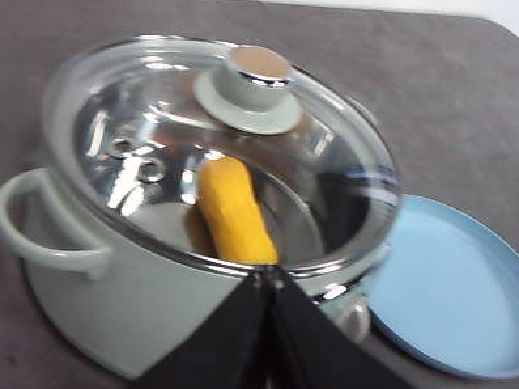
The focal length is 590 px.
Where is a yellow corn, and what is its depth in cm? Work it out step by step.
Pixel: (235, 214)
Edges: (205, 224), (260, 205)
Apparent size = sqrt((260 - 205)^2 + (224 - 205)^2) = 58 px
True size ≈ 4.2 cm
Depth = focal length * true size / apparent size = 590 * 4.2 / 58 = 42.7 cm
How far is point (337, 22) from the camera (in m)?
0.966
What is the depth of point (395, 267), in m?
0.538
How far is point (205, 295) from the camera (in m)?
0.311
